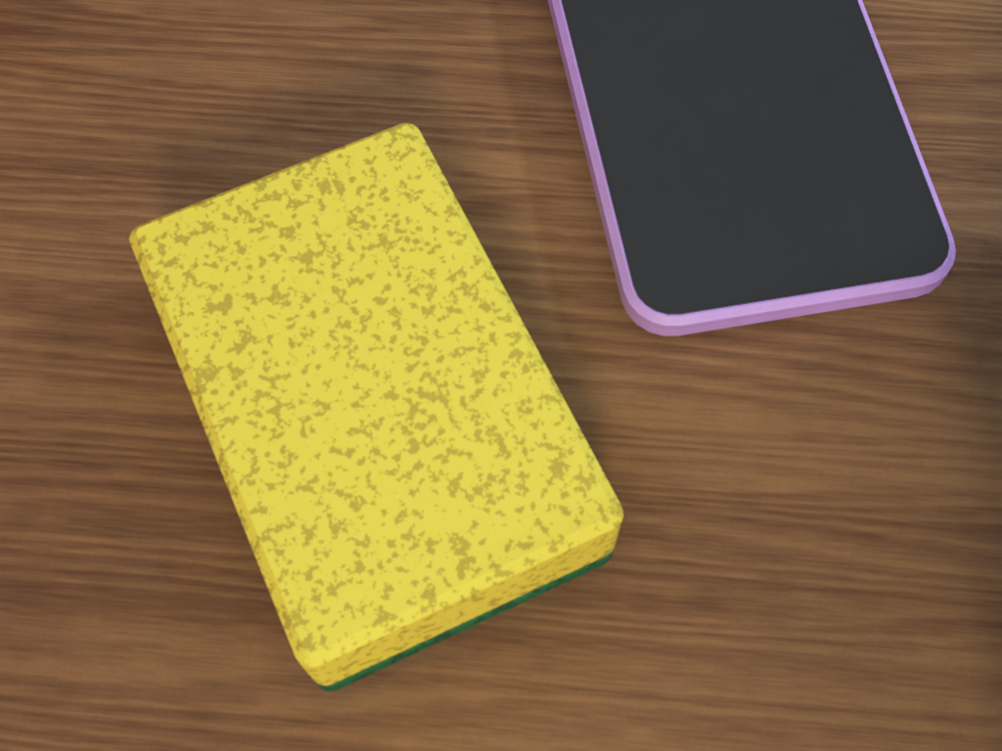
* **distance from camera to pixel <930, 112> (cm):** 29.2
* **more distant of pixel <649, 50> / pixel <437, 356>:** pixel <649, 50>
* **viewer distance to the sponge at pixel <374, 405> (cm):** 23.0
